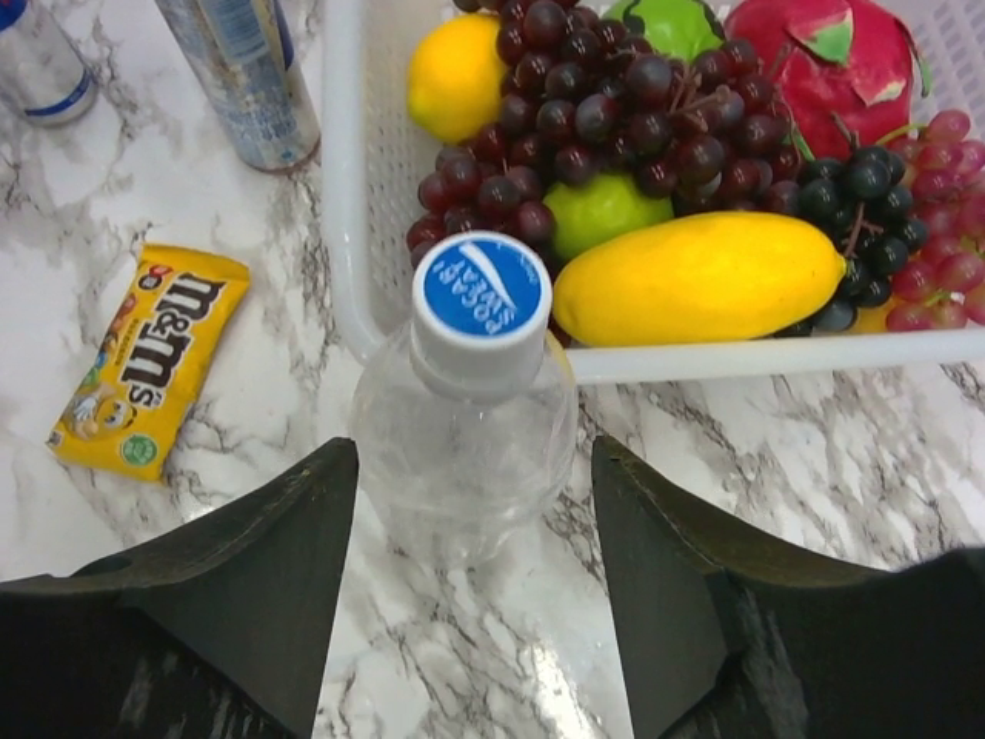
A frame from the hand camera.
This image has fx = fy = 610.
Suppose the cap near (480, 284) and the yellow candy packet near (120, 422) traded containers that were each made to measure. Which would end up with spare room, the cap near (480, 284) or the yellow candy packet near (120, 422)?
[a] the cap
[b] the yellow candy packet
[a]
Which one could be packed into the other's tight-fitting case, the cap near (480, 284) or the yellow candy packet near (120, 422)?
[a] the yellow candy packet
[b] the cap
[b]
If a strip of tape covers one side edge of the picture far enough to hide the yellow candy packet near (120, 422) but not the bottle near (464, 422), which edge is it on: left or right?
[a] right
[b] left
[b]
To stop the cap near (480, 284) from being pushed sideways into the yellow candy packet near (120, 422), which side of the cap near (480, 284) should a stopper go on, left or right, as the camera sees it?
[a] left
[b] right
[a]
